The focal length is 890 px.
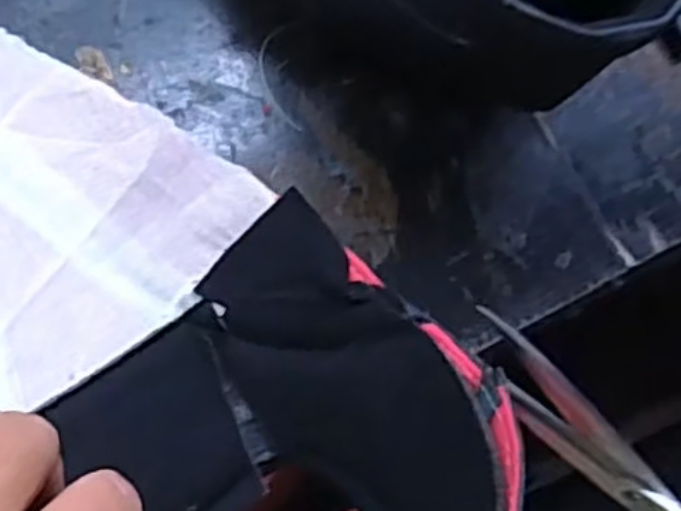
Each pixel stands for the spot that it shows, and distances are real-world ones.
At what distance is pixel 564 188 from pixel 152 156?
7.12 inches

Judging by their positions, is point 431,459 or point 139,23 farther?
point 139,23

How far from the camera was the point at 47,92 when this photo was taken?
0.34m

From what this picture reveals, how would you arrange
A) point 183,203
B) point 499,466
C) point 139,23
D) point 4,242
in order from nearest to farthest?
1. point 499,466
2. point 4,242
3. point 183,203
4. point 139,23

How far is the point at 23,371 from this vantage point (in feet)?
0.98

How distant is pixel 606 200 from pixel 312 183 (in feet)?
0.42

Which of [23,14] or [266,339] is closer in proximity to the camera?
[266,339]

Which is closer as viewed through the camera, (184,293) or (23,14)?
(184,293)

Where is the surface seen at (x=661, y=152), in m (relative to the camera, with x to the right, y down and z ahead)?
(0.137, -0.043, 0.428)

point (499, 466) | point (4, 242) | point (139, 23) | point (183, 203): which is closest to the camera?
point (499, 466)

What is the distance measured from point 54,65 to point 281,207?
0.350 feet

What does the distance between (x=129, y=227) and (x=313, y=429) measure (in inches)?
4.16

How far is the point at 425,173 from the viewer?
0.40 metres

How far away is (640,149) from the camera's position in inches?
16.79

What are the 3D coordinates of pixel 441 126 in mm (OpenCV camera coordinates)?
(41, -55, 407)

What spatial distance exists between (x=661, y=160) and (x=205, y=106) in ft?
0.66

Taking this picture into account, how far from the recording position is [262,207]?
13.50 inches

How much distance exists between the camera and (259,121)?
0.39m

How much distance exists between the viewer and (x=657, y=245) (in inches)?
16.27

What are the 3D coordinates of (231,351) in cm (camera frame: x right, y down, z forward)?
(-4.2, 3.7, 34.4)

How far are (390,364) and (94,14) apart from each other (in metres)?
0.20

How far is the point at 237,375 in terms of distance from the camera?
343mm

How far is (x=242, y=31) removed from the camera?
0.40 metres
